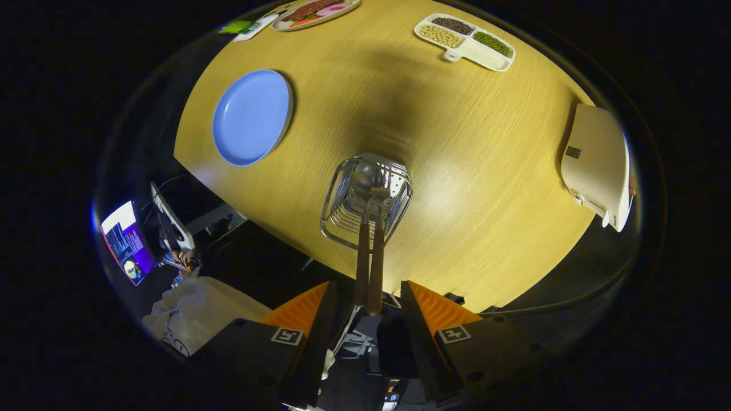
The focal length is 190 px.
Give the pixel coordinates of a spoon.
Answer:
(362, 251)

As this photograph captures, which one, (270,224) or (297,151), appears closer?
(297,151)

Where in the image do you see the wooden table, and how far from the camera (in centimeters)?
(468, 171), 22.3 centimeters

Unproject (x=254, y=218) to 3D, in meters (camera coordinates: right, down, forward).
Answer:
(-0.244, 0.014, 0.345)

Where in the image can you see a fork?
[376, 268]

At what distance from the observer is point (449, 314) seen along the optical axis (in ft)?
0.269

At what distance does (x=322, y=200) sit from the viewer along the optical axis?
287mm

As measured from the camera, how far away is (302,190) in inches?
11.23

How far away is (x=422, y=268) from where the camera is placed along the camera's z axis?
0.306 meters

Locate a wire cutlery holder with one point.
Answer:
(342,205)

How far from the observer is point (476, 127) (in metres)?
0.194

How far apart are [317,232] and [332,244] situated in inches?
1.43

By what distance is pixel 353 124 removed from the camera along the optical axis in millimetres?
224

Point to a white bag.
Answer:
[195, 314]

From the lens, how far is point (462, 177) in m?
0.228

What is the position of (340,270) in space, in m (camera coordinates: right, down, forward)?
(-0.061, 0.134, 0.363)

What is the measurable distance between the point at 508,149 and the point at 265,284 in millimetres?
534

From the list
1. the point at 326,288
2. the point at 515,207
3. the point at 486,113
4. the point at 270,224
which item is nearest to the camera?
the point at 326,288

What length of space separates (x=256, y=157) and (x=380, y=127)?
0.695ft

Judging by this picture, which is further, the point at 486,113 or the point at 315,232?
the point at 315,232

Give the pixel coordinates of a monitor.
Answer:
(127, 240)

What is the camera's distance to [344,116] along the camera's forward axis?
0.221 meters

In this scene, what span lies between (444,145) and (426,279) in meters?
0.265
